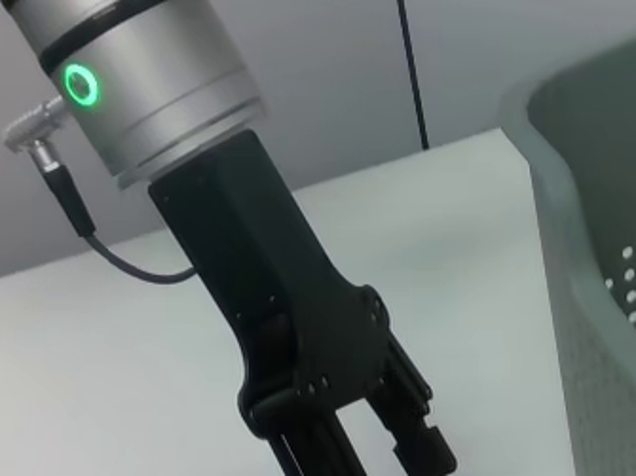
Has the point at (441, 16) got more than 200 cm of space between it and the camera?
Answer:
no
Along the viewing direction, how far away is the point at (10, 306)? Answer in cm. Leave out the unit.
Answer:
72.1
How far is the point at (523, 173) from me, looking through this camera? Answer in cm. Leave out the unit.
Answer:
72.3
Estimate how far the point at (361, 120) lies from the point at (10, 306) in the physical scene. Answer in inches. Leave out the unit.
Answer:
11.2
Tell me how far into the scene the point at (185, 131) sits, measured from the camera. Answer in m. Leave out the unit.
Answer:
0.362
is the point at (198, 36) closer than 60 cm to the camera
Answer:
yes
